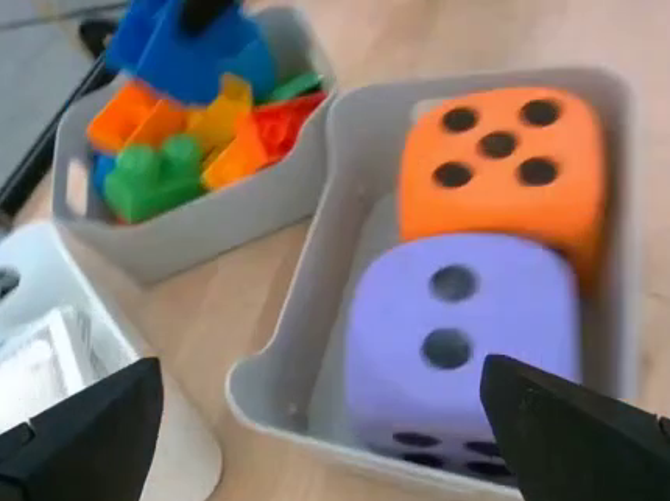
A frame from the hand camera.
Would the test x < width / 2 evaluate to true for the orange die seen at (499,156)? No
Using screen coordinates where y increases downward, is the dy needed to move a cursor from the purple die seen at (465,350) to the orange die seen at (499,156) positive or negative? Negative
